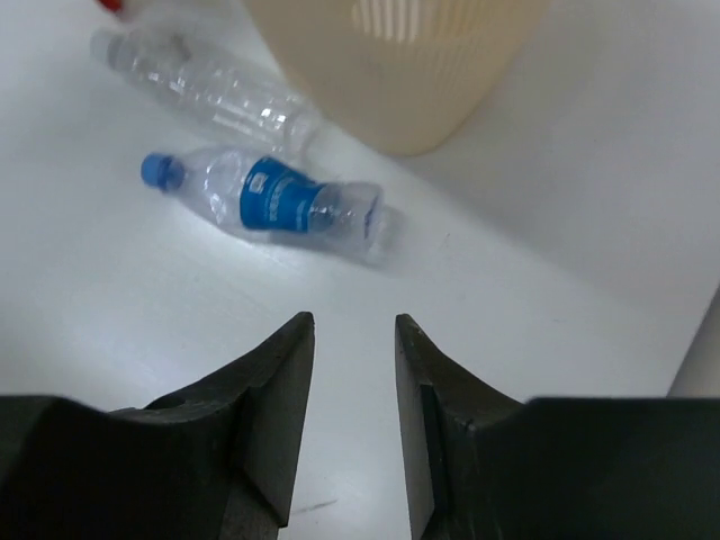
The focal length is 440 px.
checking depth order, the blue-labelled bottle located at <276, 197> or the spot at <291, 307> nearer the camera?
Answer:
blue-labelled bottle located at <276, 197>
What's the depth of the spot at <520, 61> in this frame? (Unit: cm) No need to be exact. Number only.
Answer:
42
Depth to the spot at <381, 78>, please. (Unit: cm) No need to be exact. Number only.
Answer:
27
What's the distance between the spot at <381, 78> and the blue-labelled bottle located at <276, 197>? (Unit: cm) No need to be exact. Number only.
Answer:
13
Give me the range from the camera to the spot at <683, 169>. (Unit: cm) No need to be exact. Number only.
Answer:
41
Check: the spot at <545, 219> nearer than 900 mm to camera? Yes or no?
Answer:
Yes.
